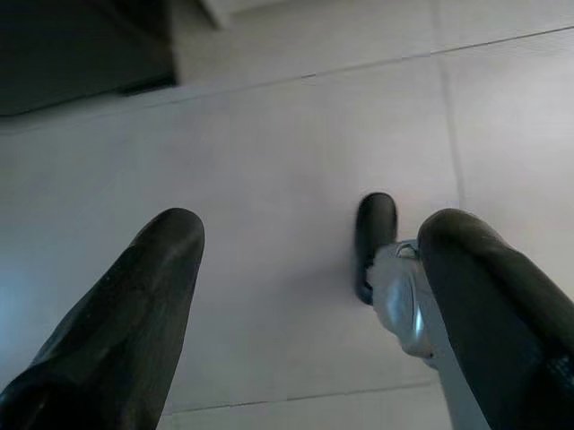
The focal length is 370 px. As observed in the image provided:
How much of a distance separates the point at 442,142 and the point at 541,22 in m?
0.243

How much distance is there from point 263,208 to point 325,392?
0.349 metres

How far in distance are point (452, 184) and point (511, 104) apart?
0.530 ft

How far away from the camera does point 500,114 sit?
592mm

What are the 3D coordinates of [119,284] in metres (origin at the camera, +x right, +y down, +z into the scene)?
(-0.031, 0.013, 0.066)

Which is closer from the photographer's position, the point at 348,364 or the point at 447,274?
the point at 447,274

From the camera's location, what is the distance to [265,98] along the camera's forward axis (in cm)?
60.3

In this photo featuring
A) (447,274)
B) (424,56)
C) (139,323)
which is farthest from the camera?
(424,56)

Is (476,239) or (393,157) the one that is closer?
(476,239)

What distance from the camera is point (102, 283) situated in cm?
6.6

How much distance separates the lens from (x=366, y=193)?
1.983 feet

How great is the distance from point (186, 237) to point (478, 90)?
2.082 feet

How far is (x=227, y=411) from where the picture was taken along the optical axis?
65.7 centimetres

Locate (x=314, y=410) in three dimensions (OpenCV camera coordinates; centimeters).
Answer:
(4.3, 35.1, 64.9)

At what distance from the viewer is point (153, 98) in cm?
62.1

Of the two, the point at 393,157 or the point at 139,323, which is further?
the point at 393,157

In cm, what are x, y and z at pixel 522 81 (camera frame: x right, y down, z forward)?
(37.7, -21.6, 59.0)

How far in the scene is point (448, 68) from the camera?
1.925 feet

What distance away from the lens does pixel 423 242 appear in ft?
0.332

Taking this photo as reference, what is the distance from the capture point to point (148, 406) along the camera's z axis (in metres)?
0.068

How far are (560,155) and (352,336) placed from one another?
458 mm

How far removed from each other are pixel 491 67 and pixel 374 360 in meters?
0.525

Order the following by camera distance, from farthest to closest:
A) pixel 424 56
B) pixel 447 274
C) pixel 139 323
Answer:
pixel 424 56 > pixel 447 274 > pixel 139 323
